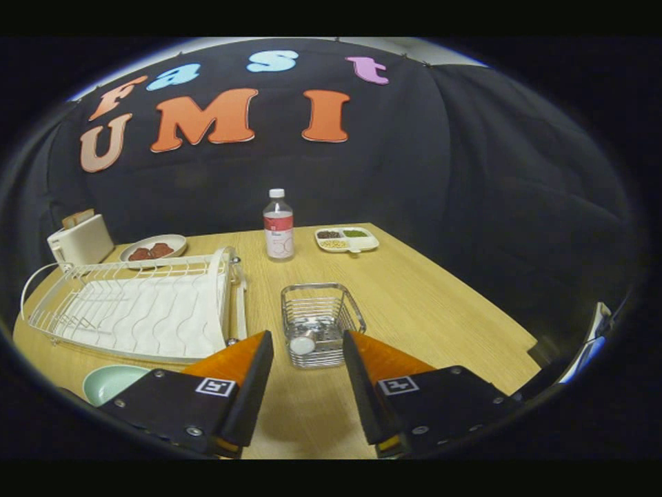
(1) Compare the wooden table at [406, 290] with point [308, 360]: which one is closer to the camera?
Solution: point [308, 360]
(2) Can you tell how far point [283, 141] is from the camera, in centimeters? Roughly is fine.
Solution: 65 cm
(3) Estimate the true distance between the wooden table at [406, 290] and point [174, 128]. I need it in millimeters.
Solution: 851 mm
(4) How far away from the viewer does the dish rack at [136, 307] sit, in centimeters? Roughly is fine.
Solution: 28 cm
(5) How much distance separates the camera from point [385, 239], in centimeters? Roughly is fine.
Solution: 72 cm
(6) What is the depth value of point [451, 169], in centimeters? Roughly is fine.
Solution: 79 cm
